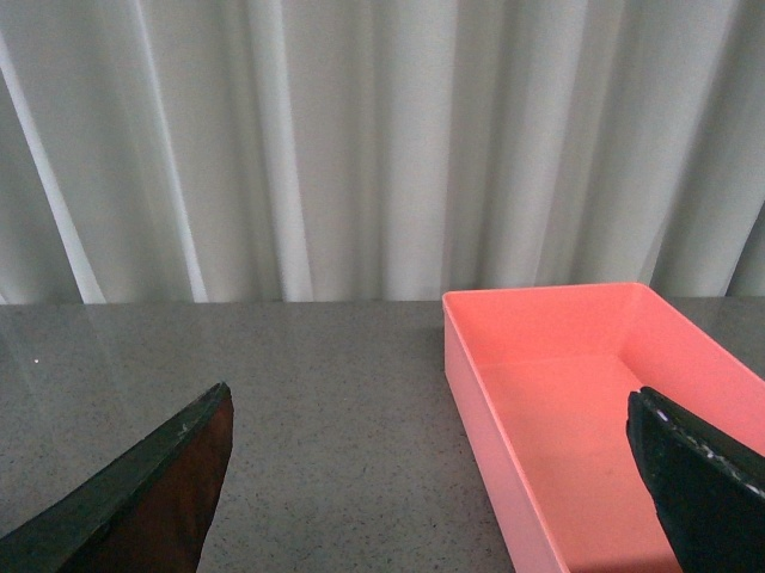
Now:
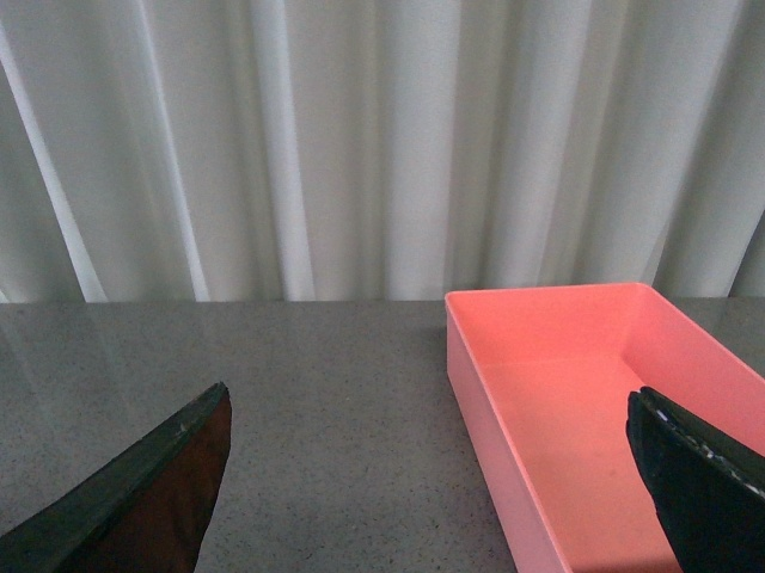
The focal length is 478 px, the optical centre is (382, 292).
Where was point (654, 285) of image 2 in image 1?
[651, 285]
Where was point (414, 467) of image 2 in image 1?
[411, 467]
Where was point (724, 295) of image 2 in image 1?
[721, 294]
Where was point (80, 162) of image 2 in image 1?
[78, 164]
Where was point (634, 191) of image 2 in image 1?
[631, 191]
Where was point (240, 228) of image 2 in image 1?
[238, 229]
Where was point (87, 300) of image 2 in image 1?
[85, 301]
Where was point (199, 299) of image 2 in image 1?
[197, 300]
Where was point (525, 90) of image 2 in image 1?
[522, 90]
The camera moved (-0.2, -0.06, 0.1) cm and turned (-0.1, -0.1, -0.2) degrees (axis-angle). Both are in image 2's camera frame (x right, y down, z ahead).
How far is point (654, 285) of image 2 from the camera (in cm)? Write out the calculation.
Match in image 1: (651, 285)
Lens distortion: small
Without the rotation = (651, 285) rotated by (0.1, 0.1, 0.2) degrees = (652, 285)
Parallax in x = 652 − 654 = -2 px, too small to triangulate
Depth ≈ 75.0 cm
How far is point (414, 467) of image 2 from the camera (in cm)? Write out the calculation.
Match in image 1: (411, 467)
Lens distortion: small
Without the rotation = (411, 467) rotated by (0.1, 0.1, 0.2) degrees = (411, 466)
Parallax in x = 411 − 414 = -3 px, too small to triangulate
Depth ≈ 44.9 cm
